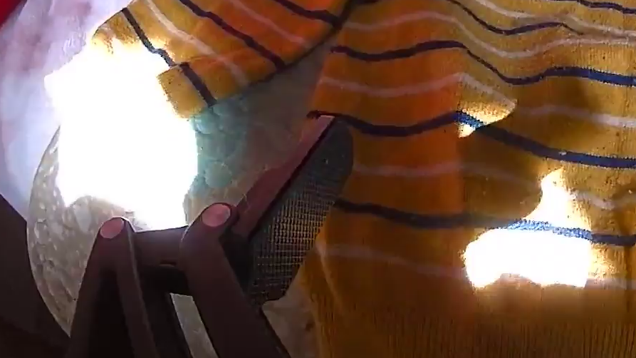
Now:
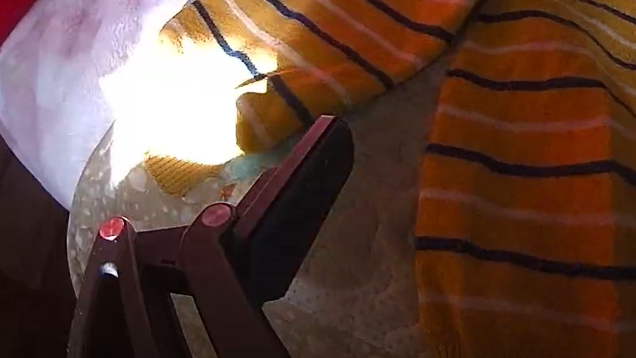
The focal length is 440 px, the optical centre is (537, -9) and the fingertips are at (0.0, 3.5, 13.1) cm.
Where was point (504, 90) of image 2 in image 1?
[378, 61]
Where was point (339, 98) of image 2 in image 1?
[235, 78]
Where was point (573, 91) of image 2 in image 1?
[434, 53]
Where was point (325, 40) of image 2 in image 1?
[229, 31]
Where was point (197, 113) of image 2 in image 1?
[124, 101]
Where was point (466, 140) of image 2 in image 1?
[341, 106]
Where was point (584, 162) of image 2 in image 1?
[437, 116]
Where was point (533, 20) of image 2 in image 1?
out of view
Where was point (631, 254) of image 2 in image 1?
[480, 201]
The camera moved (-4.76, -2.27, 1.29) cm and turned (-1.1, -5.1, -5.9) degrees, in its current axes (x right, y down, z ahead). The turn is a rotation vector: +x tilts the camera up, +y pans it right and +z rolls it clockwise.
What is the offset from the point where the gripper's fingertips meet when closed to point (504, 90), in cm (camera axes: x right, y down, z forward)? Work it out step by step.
Match in image 1: (378, 61)
Lens distortion: too large to triangulate
Depth ≈ 19.3 cm
Right of the camera ≈ -1.5 cm
Down from the camera ≈ 4.5 cm
From the fingertips = (right, down, depth) - fingertips = (-1.5, 4.5, 19.3) - (0.0, 3.5, 13.1) = (-1.5, 1.0, 6.2) cm
Would closing now pinch that exact spot? no
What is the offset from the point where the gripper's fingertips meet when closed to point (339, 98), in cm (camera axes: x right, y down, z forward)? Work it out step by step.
Match in image 1: (235, 78)
Lens distortion: large, but it has little effect on this depth
Without the rotation = (235, 78) rotated by (1.1, 5.1, 5.9) degrees = (284, 37)
Parallax in y = 37 - 98 = -61 px
Pixels from centre = 37 - (-9) = 46 px
Depth = (focal length × move down - pixels from centre × move ahead) / parallax = (440 × (-2.27) - 46 × 1.29) / (-61) = (-998.8 - 59.34) / (-61) = -1058.14 / (-61) = 17.3 cm
Right of the camera ≈ -8.7 cm
Down from the camera ≈ 4.7 cm
From the fingertips = (right, down, depth) - fingertips = (-8.7, 4.7, 17.3) - (0.0, 3.5, 13.1) = (-8.7, 1.2, 4.2) cm
Would closing now pinch that exact spot? no
